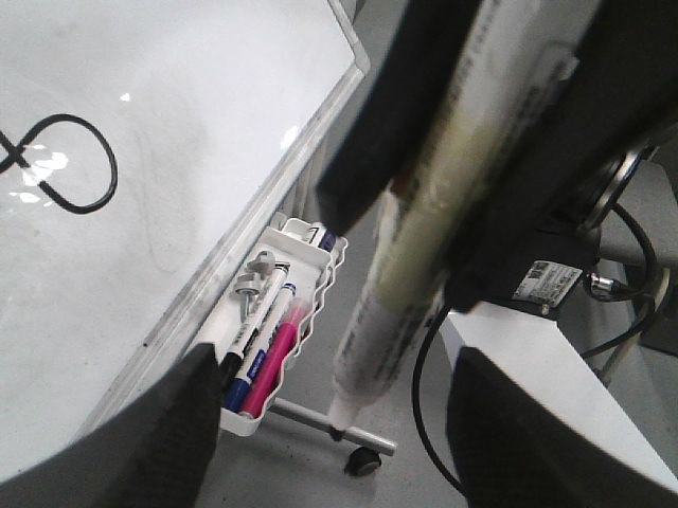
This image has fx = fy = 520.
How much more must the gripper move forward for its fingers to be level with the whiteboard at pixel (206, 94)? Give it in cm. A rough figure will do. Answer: 25 centimetres
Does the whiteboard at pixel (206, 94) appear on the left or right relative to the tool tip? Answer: Left
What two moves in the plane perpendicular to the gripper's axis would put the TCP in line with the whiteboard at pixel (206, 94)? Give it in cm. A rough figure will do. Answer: Left 8 centimetres; up 4 centimetres
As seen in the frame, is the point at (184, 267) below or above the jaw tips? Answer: Above
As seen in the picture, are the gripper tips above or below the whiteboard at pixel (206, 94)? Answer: Below
